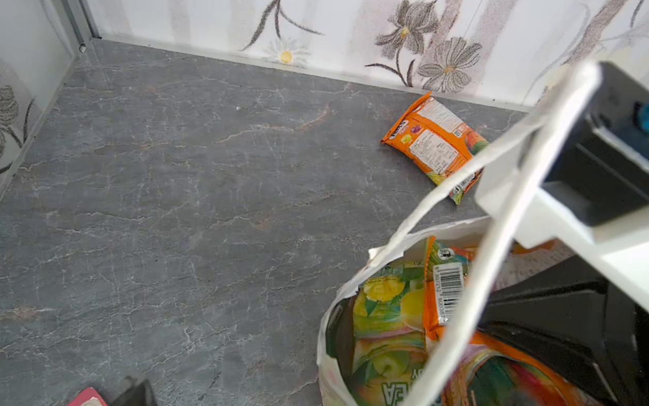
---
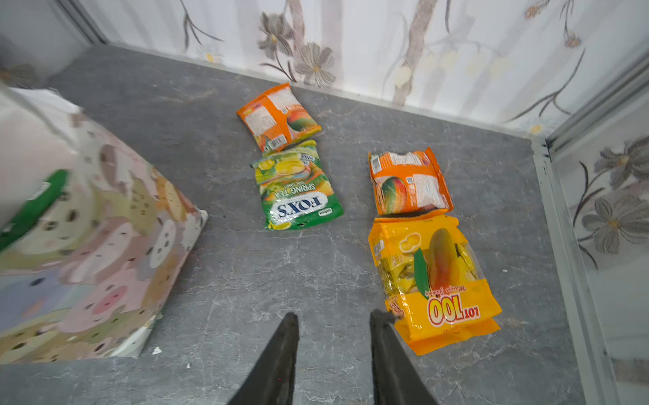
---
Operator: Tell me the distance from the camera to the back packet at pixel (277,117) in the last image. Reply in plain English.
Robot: From where the picture was taken, the back packet at pixel (277,117) in the last image is about 46.8 cm away.
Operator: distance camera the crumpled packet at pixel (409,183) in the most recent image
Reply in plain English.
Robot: Relative to the camera, the crumpled packet at pixel (409,183) in the most recent image sits at a depth of 40.6 cm.
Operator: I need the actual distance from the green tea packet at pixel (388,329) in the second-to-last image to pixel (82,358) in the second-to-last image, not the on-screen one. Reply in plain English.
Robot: The real-world distance between the green tea packet at pixel (388,329) in the second-to-last image and pixel (82,358) in the second-to-last image is approximately 28.9 cm.
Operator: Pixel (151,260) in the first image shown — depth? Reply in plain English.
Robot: The camera is separated from pixel (151,260) in the first image shown by 37.9 cm.
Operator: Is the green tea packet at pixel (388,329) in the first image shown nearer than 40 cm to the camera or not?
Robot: yes
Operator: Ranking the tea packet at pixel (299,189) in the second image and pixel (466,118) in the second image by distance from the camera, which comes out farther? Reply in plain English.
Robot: Between the tea packet at pixel (299,189) in the second image and pixel (466,118) in the second image, the greater distance from the camera belongs to pixel (466,118) in the second image.
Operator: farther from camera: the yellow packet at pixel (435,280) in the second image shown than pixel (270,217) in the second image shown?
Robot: no
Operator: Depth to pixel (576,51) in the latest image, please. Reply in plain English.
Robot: Pixel (576,51) in the latest image lies at roughly 42.3 cm from the camera.
